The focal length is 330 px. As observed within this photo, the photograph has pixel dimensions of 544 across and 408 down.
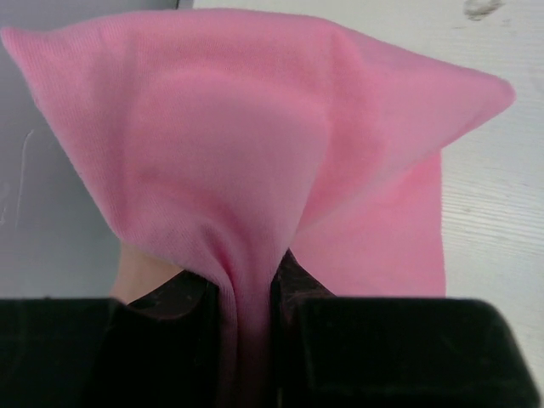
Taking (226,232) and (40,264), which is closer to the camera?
(226,232)

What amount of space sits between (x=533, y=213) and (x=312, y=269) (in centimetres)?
20.3

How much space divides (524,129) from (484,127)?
2.9 centimetres

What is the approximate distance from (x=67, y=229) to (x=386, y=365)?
346 mm

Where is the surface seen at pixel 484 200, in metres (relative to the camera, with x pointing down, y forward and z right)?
(-0.006, 0.277, 0.184)

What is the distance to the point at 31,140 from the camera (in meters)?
0.261

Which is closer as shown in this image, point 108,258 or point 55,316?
point 55,316

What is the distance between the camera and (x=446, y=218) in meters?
0.285

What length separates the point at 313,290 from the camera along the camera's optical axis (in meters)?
0.087

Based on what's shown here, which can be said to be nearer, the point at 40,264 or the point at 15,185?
the point at 15,185

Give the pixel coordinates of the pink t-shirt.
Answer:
(246, 170)

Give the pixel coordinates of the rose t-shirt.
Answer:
[191,178]

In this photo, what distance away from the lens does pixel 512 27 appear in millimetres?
267

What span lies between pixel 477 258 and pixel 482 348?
29.7cm

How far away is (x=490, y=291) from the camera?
0.278 meters

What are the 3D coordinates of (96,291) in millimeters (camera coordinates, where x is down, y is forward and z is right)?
(94, 366, -187)

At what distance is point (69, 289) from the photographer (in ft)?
1.085

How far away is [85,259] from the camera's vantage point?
34.2cm

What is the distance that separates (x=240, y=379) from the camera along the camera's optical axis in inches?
3.90
